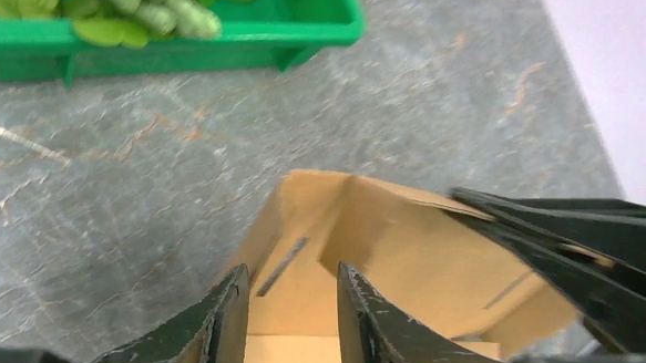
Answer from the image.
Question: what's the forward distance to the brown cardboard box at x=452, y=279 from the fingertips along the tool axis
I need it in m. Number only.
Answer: 0.058

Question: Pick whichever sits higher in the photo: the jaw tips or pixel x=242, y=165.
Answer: pixel x=242, y=165

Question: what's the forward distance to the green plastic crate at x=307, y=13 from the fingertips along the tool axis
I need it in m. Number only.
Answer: 0.258

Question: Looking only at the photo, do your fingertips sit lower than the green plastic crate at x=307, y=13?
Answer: yes

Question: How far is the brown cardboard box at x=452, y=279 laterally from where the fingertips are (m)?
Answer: right by 0.095

